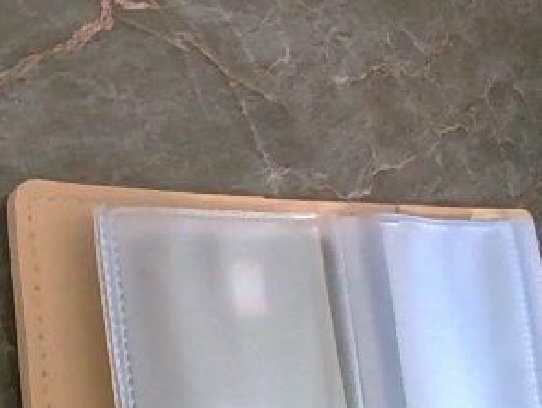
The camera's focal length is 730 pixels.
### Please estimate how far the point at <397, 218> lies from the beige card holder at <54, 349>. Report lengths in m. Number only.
0.090

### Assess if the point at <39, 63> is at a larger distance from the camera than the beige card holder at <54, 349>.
Yes.

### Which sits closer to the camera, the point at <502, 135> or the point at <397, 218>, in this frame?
point at <397, 218>

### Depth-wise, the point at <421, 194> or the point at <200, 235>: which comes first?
point at <200, 235>

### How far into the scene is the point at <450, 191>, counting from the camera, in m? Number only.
0.212

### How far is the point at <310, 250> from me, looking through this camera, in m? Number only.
0.158

